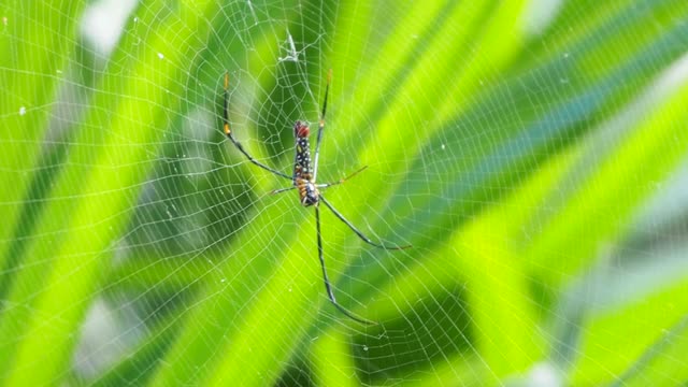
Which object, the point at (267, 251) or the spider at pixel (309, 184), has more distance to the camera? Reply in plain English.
Between the point at (267, 251) and the spider at pixel (309, 184), the greater distance from the camera belongs to the spider at pixel (309, 184).
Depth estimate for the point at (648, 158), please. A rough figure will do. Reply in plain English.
The distance from the camera to the point at (648, 158) is 0.36 m.
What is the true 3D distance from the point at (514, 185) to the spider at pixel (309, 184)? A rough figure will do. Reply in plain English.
As the crow flies, the point at (514, 185) to the spider at pixel (309, 184) is 0.13 m.
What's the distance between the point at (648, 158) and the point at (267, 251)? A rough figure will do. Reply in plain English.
The point at (648, 158) and the point at (267, 251) are 0.12 m apart.
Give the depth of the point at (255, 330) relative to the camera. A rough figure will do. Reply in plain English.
The estimated depth of the point at (255, 330) from the camera is 0.35 m.
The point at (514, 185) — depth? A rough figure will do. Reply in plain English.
The camera sees the point at (514, 185) at a depth of 0.36 m.
